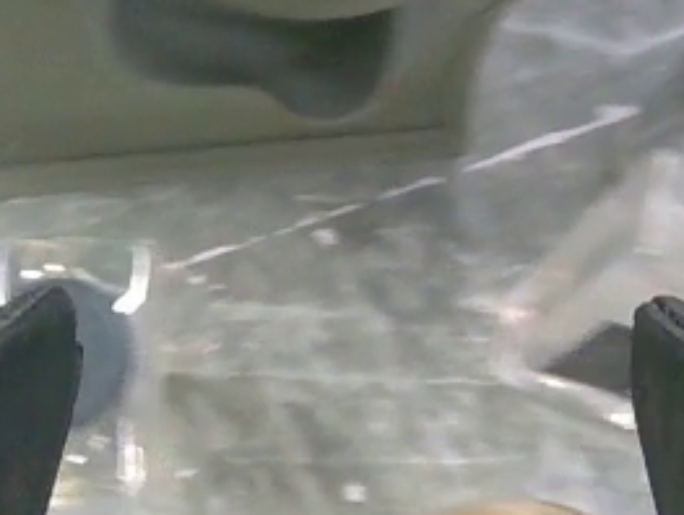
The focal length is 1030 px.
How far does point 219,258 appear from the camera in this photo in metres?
0.45

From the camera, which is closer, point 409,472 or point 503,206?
point 409,472

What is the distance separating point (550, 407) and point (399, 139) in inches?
5.53

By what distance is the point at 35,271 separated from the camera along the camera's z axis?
0.27 metres

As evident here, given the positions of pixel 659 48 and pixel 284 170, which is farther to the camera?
pixel 659 48

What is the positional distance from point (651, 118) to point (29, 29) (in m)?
0.28

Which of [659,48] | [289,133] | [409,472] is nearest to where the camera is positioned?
[409,472]

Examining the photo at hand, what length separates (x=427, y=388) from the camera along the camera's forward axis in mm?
447

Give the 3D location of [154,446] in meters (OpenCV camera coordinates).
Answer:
(-0.075, 0.075, 0.423)

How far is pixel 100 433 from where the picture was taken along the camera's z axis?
0.26 m

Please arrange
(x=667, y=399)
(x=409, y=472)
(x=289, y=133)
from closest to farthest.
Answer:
(x=667, y=399), (x=409, y=472), (x=289, y=133)

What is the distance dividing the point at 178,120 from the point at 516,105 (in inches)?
6.68

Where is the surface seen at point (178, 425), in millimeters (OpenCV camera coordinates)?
(-66, 68, 427)

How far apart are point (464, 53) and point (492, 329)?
0.12m

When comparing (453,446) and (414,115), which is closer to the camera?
(453,446)

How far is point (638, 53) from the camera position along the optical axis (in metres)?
0.52

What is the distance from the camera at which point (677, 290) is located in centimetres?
31.2

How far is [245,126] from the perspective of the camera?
0.45m

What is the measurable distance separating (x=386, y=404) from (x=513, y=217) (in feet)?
0.36

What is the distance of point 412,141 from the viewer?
0.48 meters

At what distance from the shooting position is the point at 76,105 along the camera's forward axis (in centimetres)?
40.6

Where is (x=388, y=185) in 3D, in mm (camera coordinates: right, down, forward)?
(22, -34, 476)

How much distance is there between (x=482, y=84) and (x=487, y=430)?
17.0 cm
